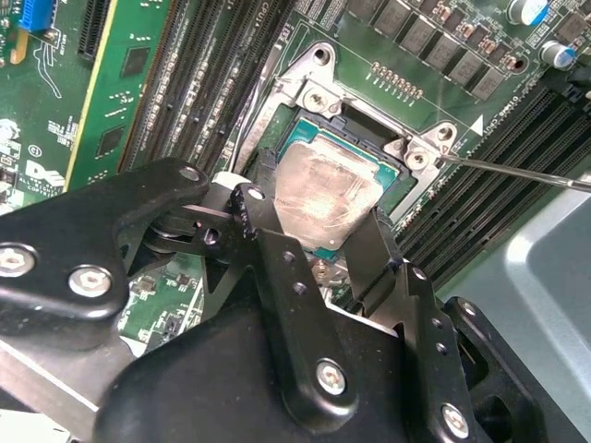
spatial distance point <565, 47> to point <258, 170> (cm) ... 10.8
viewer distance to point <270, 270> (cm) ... 7.9
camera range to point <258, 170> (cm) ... 13.0
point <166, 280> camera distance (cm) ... 18.9
